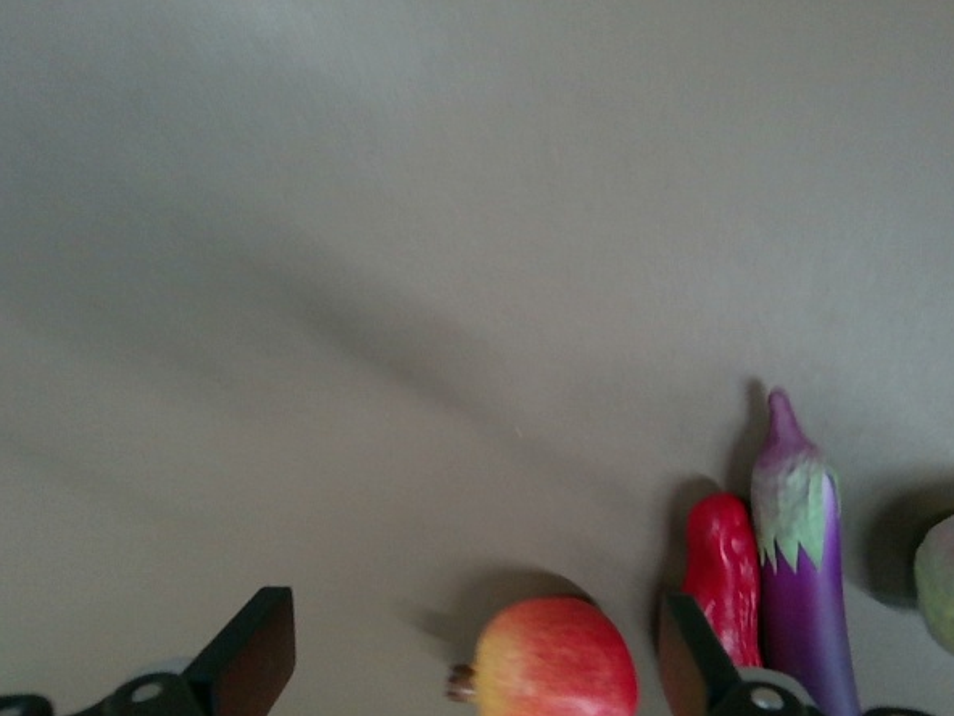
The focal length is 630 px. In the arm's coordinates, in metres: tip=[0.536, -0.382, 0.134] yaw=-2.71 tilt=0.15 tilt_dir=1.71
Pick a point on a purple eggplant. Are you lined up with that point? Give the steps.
Purple eggplant: pixel (796, 523)
Where the gripper would land: (508, 454)
Offset right in the image ≈ 0.125 m
Offset up in the image ≈ -0.020 m
Image right, in the arm's axes = (cos(yaw), sin(yaw)) = (cos(-2.71), sin(-2.71)) = (-0.908, -0.418)
Image up, in the arm's axes = (-sin(yaw), cos(yaw)) = (0.418, -0.908)
Move = offset right × image right + offset up × image up = 0.125 × (-0.908, -0.418) + (-0.020) × (0.418, -0.908) = (-0.122, -0.034) m
Target = tip + move = (0.536, -0.382) + (-0.122, -0.034) = (0.414, -0.416) m
Distance to move = √((-0.122)² + (-0.034)²) = 0.127 m
Lined up (within 0.02 m)? 0.127 ≥ 0.02, so no
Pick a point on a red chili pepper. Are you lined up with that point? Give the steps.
Red chili pepper: pixel (722, 578)
Where the gripper would land: (508, 454)
Offset right in the image ≈ 0.097 m
Offset up in the image ≈ -0.050 m
Image right, in the arm's axes = (cos(yaw), sin(yaw)) = (cos(-2.71), sin(-2.71)) = (-0.908, -0.418)
Image up, in the arm's axes = (-sin(yaw), cos(yaw)) = (0.418, -0.908)
Move = offset right × image right + offset up × image up = 0.097 × (-0.908, -0.418) + (-0.050) × (0.418, -0.908) = (-0.109, 0.005) m
Target = tip + move = (0.536, -0.382) + (-0.109, 0.005) = (0.427, -0.377) m
Distance to move = √((-0.109)² + 0.005²) = 0.109 m
Lined up (within 0.02 m)? 0.109 ≥ 0.02, so no
